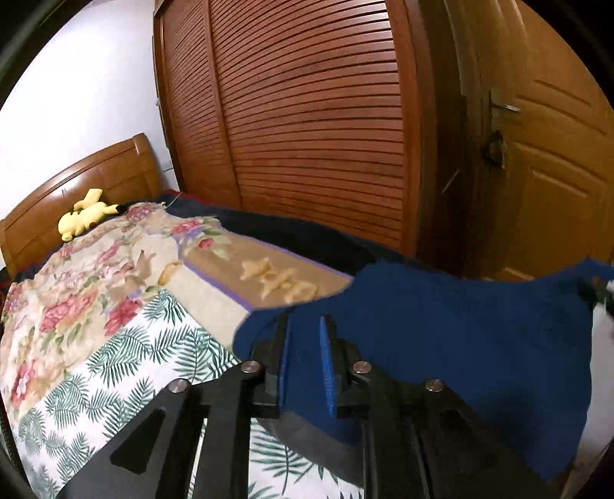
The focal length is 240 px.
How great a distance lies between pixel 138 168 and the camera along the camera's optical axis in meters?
1.148

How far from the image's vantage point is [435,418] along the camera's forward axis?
0.173 feet

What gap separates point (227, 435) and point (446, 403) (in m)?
0.065

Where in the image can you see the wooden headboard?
[96,173]

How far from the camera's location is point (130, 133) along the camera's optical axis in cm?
106.7

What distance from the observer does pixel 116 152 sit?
1.023 m

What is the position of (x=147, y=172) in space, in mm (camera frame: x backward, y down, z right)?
(-1189, -546, -1023)

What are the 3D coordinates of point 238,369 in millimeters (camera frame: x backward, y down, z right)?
(-76, 39, -25)

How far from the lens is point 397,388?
70 millimetres

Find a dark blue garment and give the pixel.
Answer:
(441, 326)

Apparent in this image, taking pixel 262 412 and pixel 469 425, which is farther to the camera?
pixel 262 412

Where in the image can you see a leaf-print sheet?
[115,365]

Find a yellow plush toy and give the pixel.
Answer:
[86, 217]

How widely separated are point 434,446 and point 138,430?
3.39 inches

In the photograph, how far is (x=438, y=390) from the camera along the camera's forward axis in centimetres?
6.3

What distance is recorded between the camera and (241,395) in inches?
2.50

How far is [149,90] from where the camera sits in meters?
1.011

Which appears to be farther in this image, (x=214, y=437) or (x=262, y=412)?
(x=262, y=412)

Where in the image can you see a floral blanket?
(77, 292)

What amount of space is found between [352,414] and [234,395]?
38mm

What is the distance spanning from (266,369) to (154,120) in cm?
173.7
